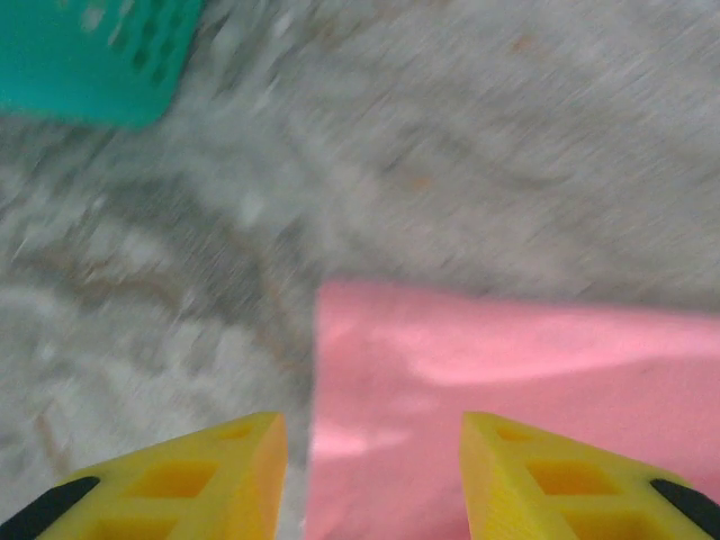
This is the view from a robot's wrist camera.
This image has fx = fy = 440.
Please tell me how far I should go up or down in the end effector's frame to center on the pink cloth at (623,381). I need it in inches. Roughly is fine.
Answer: 1 in down
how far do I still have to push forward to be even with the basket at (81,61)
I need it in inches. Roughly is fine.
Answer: 3 in
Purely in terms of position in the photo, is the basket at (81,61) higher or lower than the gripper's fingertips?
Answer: higher
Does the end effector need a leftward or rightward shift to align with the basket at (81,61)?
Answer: left
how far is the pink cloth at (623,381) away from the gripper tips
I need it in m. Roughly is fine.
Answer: 0.10 m
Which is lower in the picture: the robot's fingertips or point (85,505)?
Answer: point (85,505)
